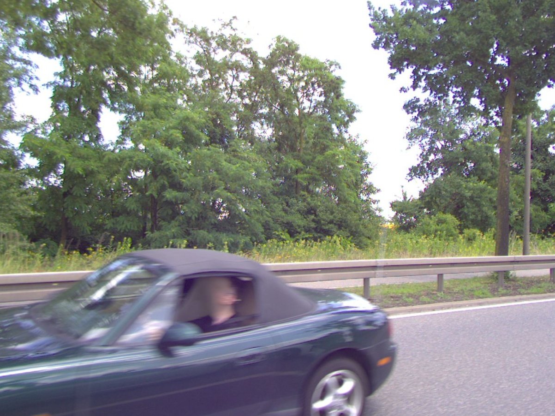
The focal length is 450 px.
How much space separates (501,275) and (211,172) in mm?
9662

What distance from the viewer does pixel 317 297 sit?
4.03 meters

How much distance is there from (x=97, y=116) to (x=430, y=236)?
17.1m

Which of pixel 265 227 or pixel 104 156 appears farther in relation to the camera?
pixel 265 227

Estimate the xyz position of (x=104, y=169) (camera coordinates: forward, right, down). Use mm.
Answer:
(17155, -6696, -1446)

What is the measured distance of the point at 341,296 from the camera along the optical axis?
368 cm

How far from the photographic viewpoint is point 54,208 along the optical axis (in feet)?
64.8

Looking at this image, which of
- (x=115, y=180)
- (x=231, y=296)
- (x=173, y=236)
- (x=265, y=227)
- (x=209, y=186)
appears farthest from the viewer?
(x=265, y=227)

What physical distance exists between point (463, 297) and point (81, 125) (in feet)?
51.3

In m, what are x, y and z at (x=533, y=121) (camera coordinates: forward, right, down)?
(38.76, 20.79, -6.72)

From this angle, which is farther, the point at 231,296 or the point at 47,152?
the point at 47,152

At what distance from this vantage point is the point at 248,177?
20.1 meters

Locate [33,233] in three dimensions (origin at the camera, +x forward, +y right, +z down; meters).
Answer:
(19.69, -10.97, 1.10)

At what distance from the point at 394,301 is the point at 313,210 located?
20203 mm

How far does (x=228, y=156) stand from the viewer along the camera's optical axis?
62.8 feet

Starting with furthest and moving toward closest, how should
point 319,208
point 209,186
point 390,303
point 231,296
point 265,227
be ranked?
point 319,208, point 265,227, point 209,186, point 231,296, point 390,303

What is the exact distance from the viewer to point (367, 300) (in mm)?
3378

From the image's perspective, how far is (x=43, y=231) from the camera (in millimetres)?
19455

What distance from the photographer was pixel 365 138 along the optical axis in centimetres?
3174

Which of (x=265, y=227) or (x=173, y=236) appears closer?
(x=173, y=236)

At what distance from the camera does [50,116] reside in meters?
17.1

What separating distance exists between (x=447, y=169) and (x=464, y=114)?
65.8ft

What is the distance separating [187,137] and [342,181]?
1105cm
